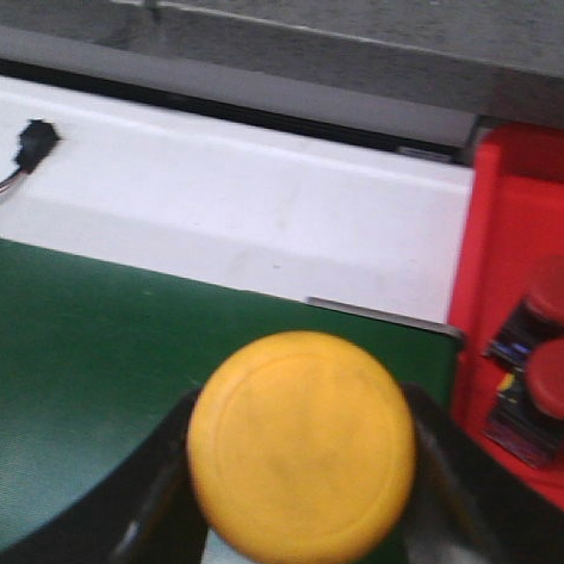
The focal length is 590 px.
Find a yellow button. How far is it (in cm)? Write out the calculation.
Location: (303, 441)
Edges: (187, 451), (414, 451)
Size in the image = 414 − 187 = 227 px
Physical size ≈ 3.5 cm
Distance = focal length × physical size / size in the image = 590 × 3.5 / 227 = 9.1 cm
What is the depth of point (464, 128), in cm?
41.1
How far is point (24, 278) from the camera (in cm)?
29.5
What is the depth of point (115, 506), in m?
0.074
